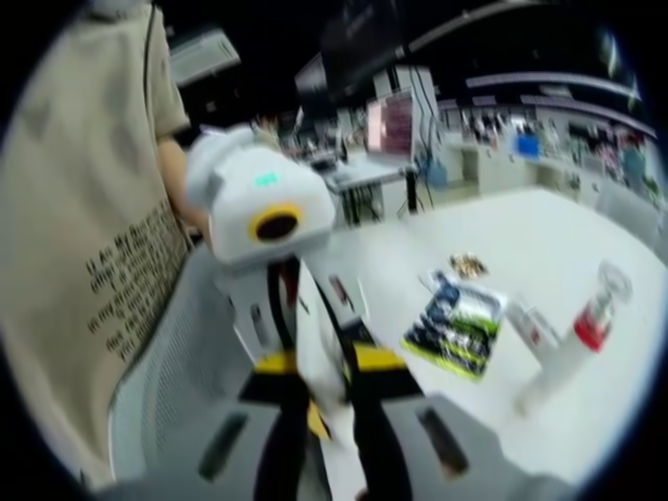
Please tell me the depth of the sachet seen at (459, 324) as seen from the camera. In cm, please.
24.7
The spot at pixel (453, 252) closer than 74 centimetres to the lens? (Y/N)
Y
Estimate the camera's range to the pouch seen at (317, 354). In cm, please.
8.7
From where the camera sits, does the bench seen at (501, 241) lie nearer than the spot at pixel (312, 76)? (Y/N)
Y
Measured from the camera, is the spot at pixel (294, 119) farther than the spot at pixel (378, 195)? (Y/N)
Y
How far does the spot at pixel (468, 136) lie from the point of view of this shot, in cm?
290.7
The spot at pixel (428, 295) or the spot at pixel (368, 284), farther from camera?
spot at pixel (368, 284)
